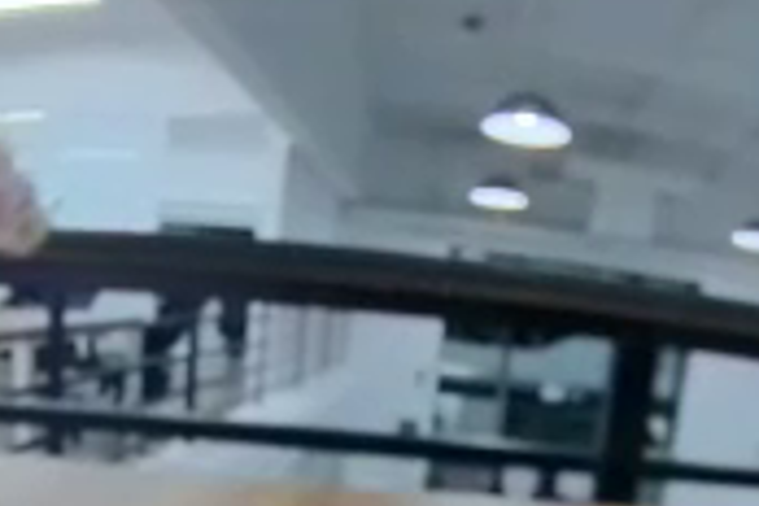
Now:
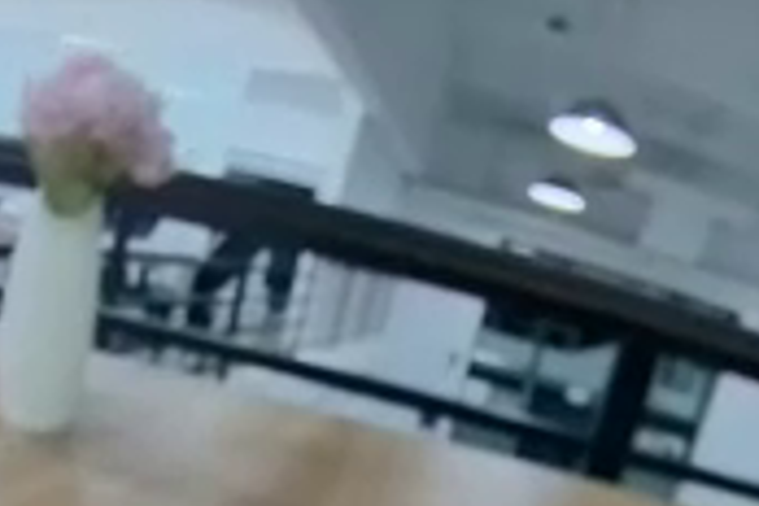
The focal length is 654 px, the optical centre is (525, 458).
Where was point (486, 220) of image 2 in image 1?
[430, 231]
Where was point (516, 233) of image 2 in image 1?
[463, 239]
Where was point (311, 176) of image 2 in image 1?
[248, 216]
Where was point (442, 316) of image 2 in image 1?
[403, 337]
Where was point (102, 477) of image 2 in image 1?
out of view
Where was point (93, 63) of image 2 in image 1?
out of view
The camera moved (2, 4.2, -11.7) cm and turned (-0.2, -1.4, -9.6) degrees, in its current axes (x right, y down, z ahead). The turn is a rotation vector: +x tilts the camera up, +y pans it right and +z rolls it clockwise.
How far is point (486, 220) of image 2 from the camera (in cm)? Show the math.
Same point in image 1: (430, 231)
Lens distortion: too large to triangulate
Estimated depth: about 628.5 cm
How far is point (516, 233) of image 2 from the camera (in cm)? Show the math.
Same point in image 1: (463, 239)
Lens distortion: small
Corrected for the turn = (463, 239) rotated by (0.2, 1.4, 9.6) degrees = (516, 231)
Parallax in y = 231 - 233 = -2 px, too small to triangulate
Estimated depth: about 629.1 cm
